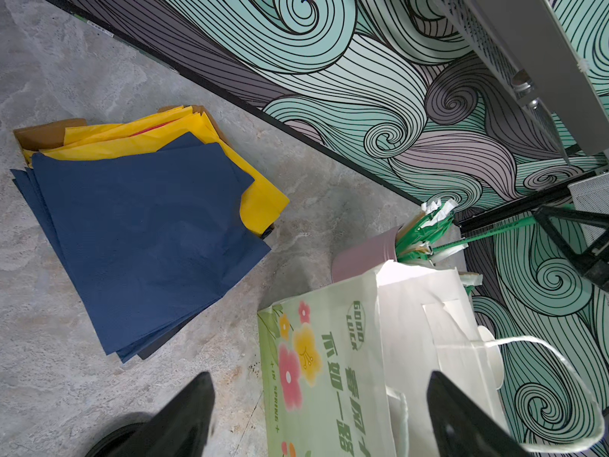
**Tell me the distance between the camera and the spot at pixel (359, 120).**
56.8 centimeters

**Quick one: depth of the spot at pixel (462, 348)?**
22.8 centimeters

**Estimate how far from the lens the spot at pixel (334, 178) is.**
58.4 centimeters

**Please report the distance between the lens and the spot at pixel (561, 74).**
27.9 centimeters

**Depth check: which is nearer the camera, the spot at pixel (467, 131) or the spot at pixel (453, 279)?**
the spot at pixel (453, 279)

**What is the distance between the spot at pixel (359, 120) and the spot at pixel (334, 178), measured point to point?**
13.0 centimeters

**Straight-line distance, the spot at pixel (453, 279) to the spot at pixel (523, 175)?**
65.5 centimeters

